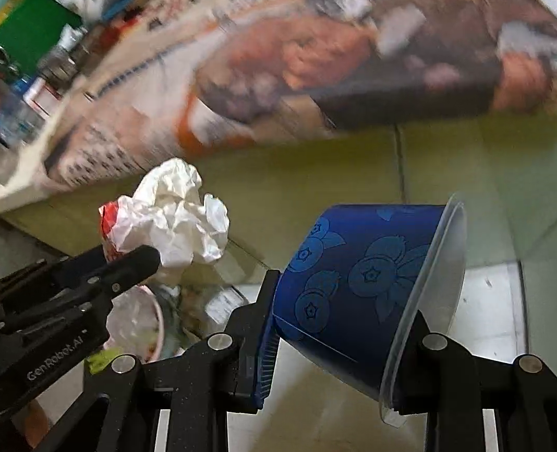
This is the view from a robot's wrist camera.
Q: What distance separates the point at (377, 336) from the point at (527, 293)? In inches, please. Tell me briefly.
A: ~34.2 inches
Q: how much behind the point at (383, 352) is the point at (302, 79)
In inches, please. Tell me briefly.
A: Roughly 7.3 inches.
Q: Find the distance between the blue plastic cup at (358, 290) and the point at (302, 79). In inches, please. Answer in a sentence.
A: They're about 8.8 inches apart.
Q: At what distance from the camera does the blue plastic cup at (358, 290) appear? In inches, please. Answer in a sentence.
A: The depth is 3.2 inches.
Q: How far from the camera would you say the point at (84, 161) is? In inches, please. Answer in a sentence.
A: Its depth is about 14.0 inches.
Q: how about the point at (527, 293), is it farther than 20 inches from the camera
Return a boolean.
A: true
